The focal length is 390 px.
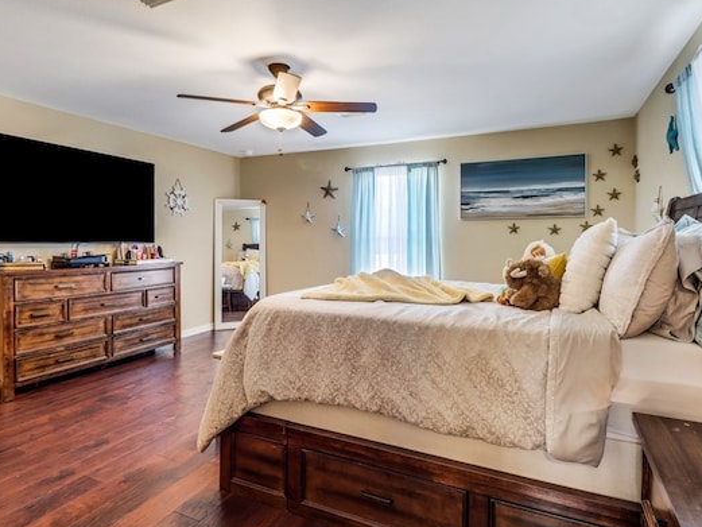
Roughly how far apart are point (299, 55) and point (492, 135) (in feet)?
8.68

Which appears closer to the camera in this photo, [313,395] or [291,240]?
[313,395]

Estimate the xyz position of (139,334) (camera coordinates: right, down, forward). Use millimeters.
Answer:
(-2157, 731, 4044)

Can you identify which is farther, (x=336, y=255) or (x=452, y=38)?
(x=336, y=255)

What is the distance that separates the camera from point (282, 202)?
5.61m

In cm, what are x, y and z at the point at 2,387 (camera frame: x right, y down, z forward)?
(-264, 94, 302)

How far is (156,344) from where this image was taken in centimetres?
421

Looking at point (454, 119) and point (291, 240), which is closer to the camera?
point (454, 119)

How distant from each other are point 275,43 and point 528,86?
6.65ft

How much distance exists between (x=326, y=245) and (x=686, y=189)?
3814mm

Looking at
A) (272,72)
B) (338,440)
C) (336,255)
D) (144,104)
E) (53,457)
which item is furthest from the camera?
(336,255)

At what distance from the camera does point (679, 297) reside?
1292 millimetres

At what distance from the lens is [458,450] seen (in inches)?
57.4

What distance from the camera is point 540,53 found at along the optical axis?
2.60 metres

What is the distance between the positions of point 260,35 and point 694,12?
8.16 ft

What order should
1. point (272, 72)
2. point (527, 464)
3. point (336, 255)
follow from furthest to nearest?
point (336, 255), point (272, 72), point (527, 464)

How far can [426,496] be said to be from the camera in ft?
4.93

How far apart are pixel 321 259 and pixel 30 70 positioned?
135 inches

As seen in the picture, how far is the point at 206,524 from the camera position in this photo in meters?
1.70

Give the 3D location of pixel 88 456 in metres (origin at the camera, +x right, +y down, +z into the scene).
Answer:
(-1.49, 1.10, 2.25)

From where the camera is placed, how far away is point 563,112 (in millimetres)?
3763

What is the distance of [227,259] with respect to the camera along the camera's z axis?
5933 mm

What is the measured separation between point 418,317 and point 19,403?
321cm
